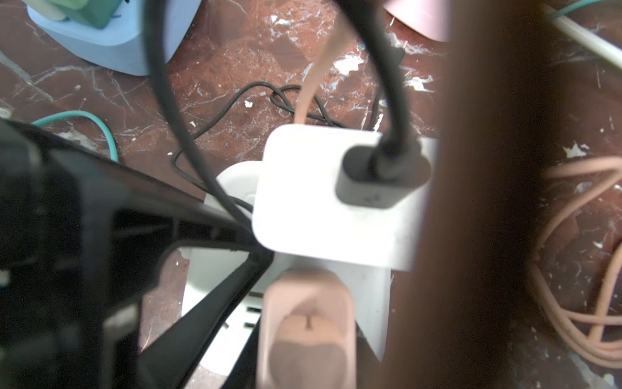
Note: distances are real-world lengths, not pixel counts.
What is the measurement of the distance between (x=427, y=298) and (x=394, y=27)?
0.592ft

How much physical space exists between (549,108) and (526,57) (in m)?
0.038

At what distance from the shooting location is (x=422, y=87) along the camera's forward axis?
0.155 meters

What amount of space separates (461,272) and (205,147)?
0.180 metres

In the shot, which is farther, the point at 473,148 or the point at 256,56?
the point at 256,56

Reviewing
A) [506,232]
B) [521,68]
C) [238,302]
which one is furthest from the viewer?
[521,68]

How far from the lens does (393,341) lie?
124 millimetres

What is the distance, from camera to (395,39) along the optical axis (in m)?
0.164

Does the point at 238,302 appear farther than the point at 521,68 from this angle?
No

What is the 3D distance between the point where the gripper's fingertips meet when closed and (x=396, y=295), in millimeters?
66

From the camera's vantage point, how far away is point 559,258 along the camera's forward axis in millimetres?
128

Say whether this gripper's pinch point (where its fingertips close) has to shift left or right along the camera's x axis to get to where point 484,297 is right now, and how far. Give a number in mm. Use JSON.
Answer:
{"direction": "right", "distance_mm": 106}

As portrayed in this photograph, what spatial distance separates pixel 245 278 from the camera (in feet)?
0.282

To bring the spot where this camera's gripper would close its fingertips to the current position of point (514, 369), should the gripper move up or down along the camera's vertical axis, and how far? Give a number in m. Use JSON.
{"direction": "down", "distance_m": 0.037}

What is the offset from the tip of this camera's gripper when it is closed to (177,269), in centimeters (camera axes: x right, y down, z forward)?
(-7.8, -0.7, 4.4)

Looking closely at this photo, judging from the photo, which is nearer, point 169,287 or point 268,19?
point 169,287

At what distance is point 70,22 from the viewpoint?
0.142 meters

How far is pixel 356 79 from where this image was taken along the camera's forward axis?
15.9cm

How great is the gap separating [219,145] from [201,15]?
0.362ft

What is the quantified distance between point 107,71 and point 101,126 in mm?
47

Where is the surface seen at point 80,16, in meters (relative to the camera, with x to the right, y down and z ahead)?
(-0.135, -0.102, 0.133)

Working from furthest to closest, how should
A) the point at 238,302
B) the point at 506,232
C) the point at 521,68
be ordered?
the point at 521,68 → the point at 506,232 → the point at 238,302

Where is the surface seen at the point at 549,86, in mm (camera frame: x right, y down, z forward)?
(169, -70, 150)

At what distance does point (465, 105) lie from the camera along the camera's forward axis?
151 mm

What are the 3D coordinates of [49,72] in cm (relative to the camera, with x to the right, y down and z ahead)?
(-20.4, -9.3, 17.6)

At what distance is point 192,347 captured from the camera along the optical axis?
0.065m

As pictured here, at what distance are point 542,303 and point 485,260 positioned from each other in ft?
0.111
